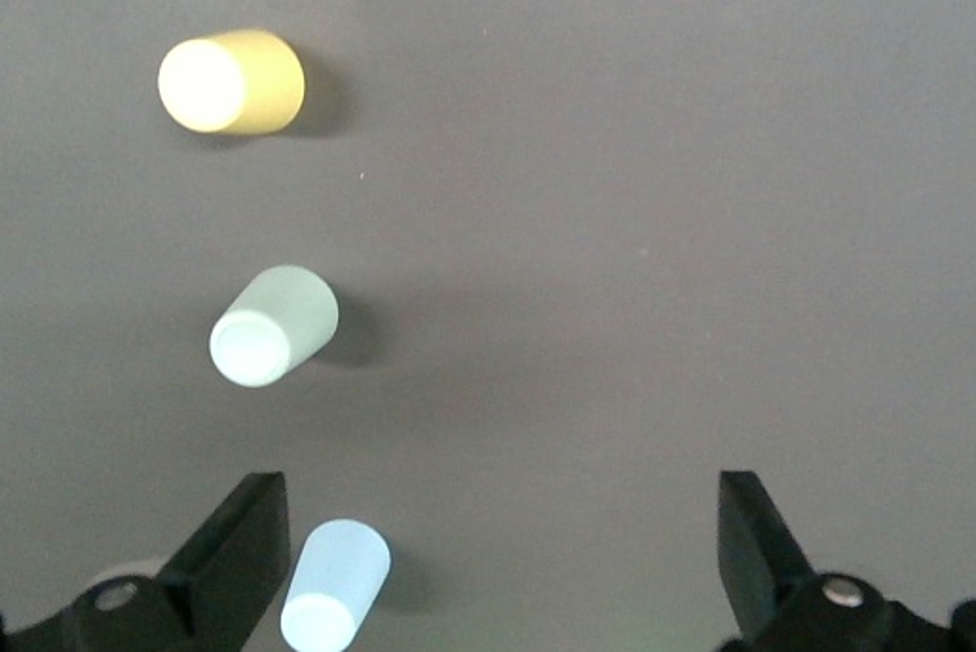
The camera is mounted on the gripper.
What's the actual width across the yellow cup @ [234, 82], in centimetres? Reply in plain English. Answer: Measured across, the yellow cup @ [234, 82] comes to 7.0 centimetres.
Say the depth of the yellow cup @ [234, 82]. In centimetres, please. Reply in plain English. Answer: The camera is separated from the yellow cup @ [234, 82] by 46.3 centimetres.
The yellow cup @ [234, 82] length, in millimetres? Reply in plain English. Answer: The physical length of the yellow cup @ [234, 82] comes to roughly 101 millimetres.
